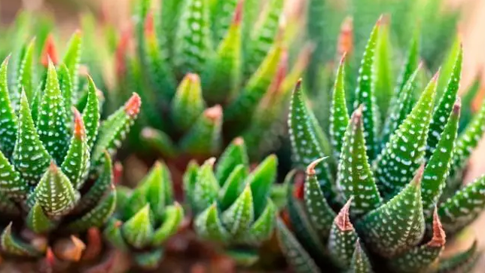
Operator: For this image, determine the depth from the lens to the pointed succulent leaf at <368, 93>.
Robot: Roughly 39.1 centimetres.
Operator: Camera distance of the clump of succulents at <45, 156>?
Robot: Roughly 37.2 centimetres.
